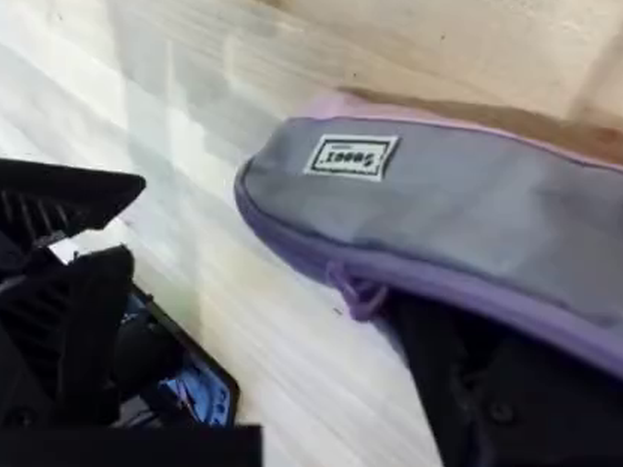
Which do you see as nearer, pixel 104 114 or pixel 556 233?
pixel 556 233

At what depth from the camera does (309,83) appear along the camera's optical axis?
29.8 centimetres

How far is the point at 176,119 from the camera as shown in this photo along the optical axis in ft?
1.262

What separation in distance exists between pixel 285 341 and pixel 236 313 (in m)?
0.051

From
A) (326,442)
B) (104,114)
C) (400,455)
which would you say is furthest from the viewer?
(104,114)

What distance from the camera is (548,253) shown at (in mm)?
160

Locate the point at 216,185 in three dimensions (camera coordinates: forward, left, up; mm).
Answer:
(380, 67, 34)

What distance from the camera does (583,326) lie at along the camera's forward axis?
0.149m

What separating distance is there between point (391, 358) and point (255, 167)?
0.146m

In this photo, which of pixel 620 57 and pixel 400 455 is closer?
pixel 620 57

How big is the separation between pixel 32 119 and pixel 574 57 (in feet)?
1.677

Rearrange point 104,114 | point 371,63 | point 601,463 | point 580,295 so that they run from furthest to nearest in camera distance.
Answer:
point 104,114 > point 371,63 > point 580,295 > point 601,463

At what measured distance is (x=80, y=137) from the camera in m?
0.487

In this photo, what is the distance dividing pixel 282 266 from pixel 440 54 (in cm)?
17.0

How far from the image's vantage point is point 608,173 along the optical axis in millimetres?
187

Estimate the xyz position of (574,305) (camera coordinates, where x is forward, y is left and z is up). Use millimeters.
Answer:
(151, -68, -19)

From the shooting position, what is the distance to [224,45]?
1.082 ft

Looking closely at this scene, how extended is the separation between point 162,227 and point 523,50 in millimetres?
308

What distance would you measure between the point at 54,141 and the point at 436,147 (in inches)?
17.32

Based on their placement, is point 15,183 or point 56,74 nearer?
point 15,183

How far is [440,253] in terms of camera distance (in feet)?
0.562

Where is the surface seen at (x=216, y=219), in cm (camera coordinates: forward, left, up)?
(39.2, 6.9, 1.0)

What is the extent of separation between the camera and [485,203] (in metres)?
0.181
